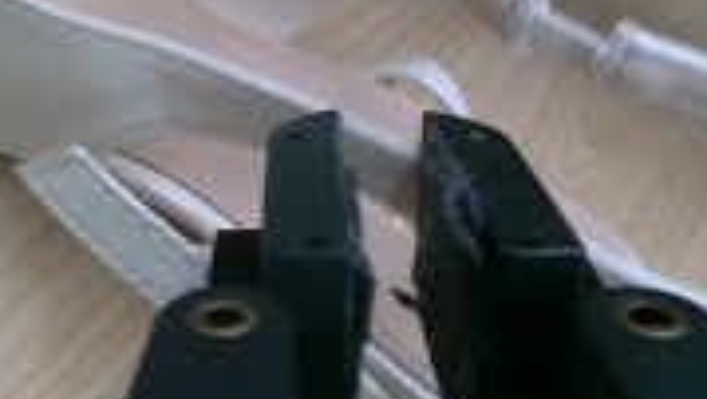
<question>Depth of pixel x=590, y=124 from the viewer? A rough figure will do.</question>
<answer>around 0.26 m</answer>
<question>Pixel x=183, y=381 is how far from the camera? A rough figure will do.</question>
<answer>around 0.07 m</answer>
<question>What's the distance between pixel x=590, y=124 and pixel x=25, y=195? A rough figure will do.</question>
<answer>around 0.17 m</answer>
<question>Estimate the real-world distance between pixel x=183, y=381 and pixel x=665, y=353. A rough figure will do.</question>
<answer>around 0.04 m</answer>
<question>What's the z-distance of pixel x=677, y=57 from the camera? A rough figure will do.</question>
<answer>around 0.12 m</answer>
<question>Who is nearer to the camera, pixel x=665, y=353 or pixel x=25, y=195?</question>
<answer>pixel x=665, y=353</answer>
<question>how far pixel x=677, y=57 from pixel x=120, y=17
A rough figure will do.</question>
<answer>around 0.12 m</answer>
